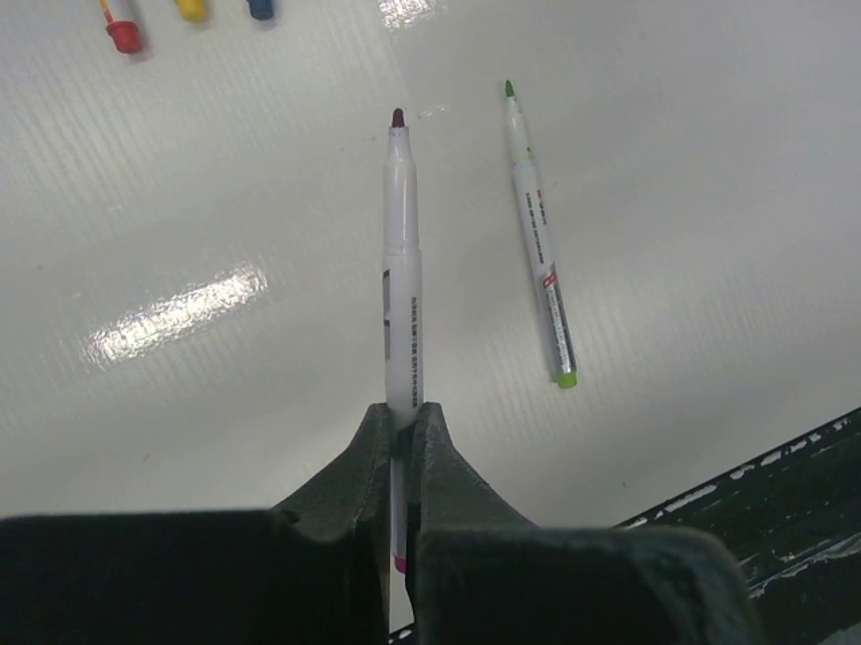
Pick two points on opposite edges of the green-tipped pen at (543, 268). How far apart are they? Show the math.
True size ≈ 13.3 cm
Edge pixels: (506, 81), (567, 385)
Apparent size = √((567 - 506)² + (385 - 81)²) = 310 px
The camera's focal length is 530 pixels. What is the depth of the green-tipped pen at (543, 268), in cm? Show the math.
Distance = focal length × true size / apparent size = 530 × 13.3 / 310 = 22.7 cm
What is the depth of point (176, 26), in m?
0.20
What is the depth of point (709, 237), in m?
0.24
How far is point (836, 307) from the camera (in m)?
0.26
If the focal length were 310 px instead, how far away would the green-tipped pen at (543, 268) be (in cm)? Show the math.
Distance = focal length × true size / apparent size = 310 × 13.3 / 310 = 13.3 cm
